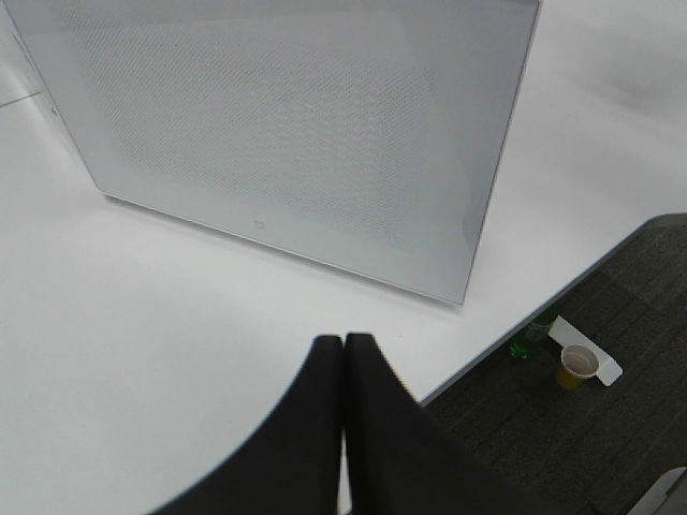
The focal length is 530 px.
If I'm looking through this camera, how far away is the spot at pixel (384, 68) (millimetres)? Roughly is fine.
272mm
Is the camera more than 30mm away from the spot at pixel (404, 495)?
yes
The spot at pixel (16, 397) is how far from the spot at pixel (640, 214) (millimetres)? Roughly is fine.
532mm
